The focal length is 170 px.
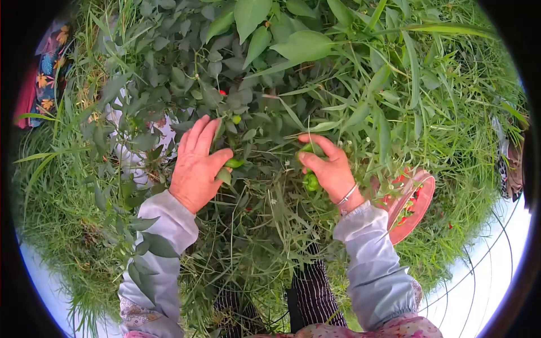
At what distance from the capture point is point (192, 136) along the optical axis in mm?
245

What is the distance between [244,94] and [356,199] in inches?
9.67

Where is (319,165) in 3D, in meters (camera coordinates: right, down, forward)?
(0.075, -0.006, 0.268)

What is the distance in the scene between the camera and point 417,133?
0.220m

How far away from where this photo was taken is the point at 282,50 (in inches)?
4.66

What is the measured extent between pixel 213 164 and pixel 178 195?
70mm

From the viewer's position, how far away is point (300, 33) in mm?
113

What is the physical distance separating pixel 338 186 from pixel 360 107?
13.8 cm

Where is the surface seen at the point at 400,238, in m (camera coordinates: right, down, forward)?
(0.543, 0.295, 0.543)

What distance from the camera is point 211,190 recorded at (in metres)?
0.249

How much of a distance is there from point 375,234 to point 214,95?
316mm

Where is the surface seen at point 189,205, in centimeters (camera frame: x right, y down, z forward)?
(-12.2, 5.3, 22.9)

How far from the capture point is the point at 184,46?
19.8 cm

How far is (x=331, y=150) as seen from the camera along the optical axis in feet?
0.914

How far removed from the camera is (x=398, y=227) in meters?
0.572

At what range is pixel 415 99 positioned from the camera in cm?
9.5
